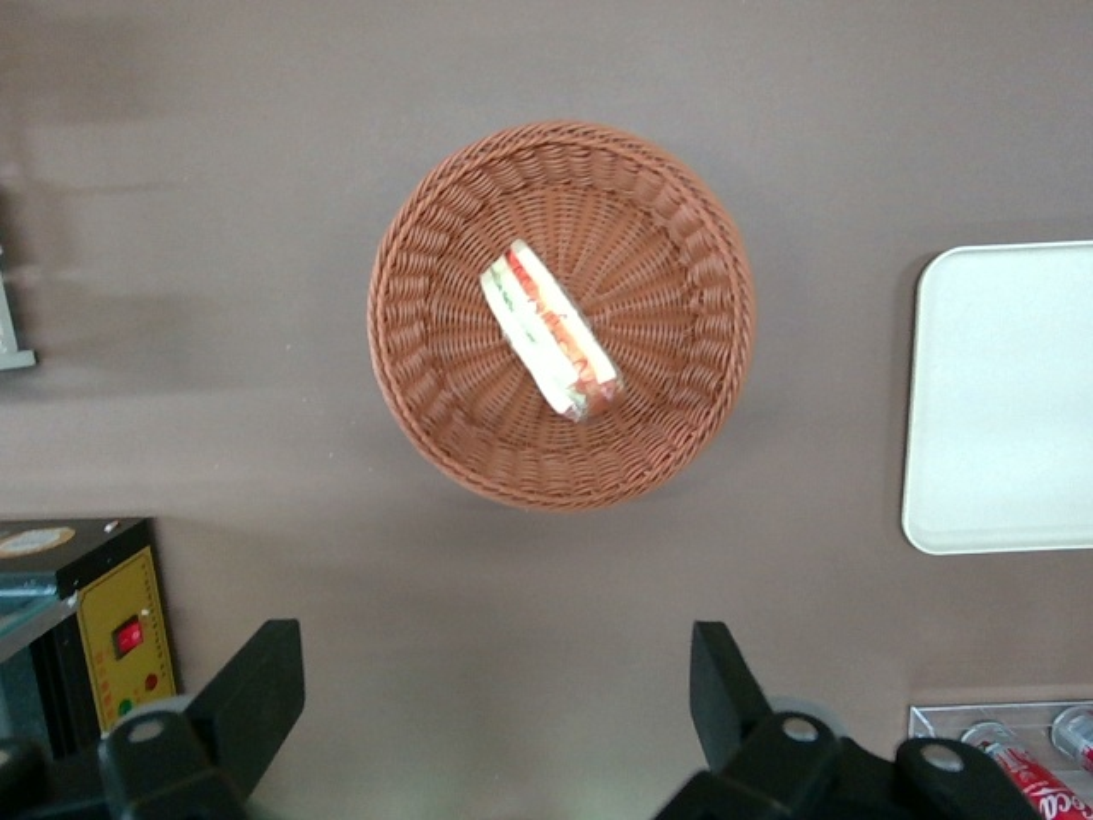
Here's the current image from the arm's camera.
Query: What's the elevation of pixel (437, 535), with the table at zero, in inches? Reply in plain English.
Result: Measured up from the table, pixel (437, 535) is at 0.0 inches.
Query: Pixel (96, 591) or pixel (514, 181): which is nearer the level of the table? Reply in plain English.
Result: The one that's lower is pixel (514, 181).
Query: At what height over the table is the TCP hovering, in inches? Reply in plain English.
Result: The tool tip's height over the table is 16.4 inches.
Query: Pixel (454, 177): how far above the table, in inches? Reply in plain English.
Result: Measured up from the table, pixel (454, 177) is at 2.3 inches.
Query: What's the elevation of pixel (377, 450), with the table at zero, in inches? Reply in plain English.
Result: Pixel (377, 450) is 0.0 inches above the table.
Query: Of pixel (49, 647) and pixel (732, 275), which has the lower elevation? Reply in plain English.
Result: Of pixel (49, 647) and pixel (732, 275), pixel (732, 275) is lower.
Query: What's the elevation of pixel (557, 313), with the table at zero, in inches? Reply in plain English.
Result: Measured up from the table, pixel (557, 313) is at 3.4 inches.
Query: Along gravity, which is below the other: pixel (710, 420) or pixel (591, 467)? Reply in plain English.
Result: Of pixel (710, 420) and pixel (591, 467), pixel (591, 467) is lower.
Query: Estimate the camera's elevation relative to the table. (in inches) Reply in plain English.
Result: The camera is 22.2 inches above the table.
